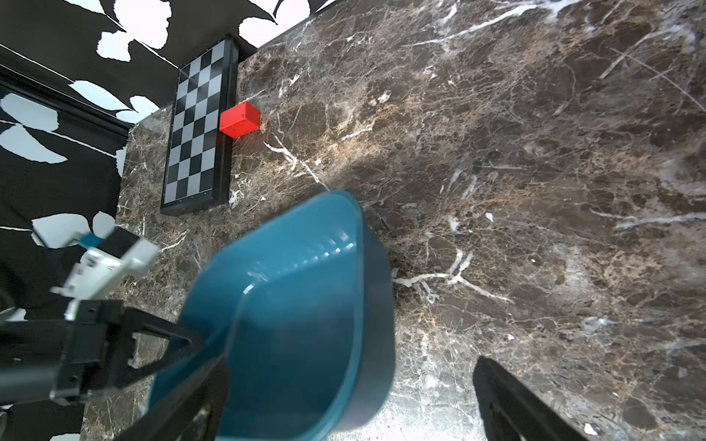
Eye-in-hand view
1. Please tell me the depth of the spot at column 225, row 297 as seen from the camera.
The spot at column 225, row 297 sits about 0.301 meters away.
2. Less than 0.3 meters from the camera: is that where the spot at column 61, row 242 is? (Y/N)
N
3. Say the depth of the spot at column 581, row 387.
0.181 meters or so.
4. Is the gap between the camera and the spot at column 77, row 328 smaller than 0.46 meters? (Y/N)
Y
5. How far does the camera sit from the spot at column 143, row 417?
Estimated at 0.066 meters.
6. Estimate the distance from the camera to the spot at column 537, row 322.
0.199 meters from the camera.
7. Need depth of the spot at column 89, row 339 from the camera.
I'd say 0.194 meters.
